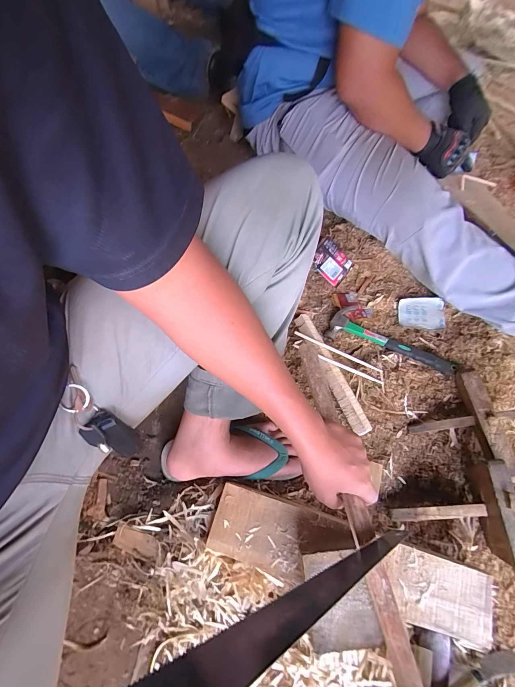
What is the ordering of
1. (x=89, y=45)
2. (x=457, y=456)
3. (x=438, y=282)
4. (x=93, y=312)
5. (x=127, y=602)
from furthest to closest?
(x=438, y=282) > (x=457, y=456) > (x=127, y=602) > (x=93, y=312) > (x=89, y=45)

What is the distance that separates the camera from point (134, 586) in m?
0.505

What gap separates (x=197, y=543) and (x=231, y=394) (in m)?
0.245

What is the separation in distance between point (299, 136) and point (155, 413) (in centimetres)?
67.7

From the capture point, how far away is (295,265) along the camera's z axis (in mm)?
389

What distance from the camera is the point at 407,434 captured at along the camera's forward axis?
0.589 meters

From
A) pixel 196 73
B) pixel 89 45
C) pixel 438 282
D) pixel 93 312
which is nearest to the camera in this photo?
pixel 89 45

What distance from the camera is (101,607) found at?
1.626 ft

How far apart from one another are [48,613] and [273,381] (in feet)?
1.034

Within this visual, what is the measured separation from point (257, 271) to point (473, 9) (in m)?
1.726

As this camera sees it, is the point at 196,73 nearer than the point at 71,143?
No

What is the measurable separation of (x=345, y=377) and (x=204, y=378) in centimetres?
32.1

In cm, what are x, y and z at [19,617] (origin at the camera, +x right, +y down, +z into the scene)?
(-21.3, 24.5, 28.1)

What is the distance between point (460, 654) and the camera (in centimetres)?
44.4

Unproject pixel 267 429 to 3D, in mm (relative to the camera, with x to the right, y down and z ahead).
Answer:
(19, 160, 582)

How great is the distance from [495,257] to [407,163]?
0.253 meters

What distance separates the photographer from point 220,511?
0.494 m

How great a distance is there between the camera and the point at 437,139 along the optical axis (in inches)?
27.81

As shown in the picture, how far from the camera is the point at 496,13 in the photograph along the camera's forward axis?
49.21 inches

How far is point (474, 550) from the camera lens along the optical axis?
504 mm

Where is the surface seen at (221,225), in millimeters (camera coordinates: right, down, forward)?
(-40, -131, 349)

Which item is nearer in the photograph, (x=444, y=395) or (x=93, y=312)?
(x=93, y=312)

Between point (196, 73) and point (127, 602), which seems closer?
point (127, 602)
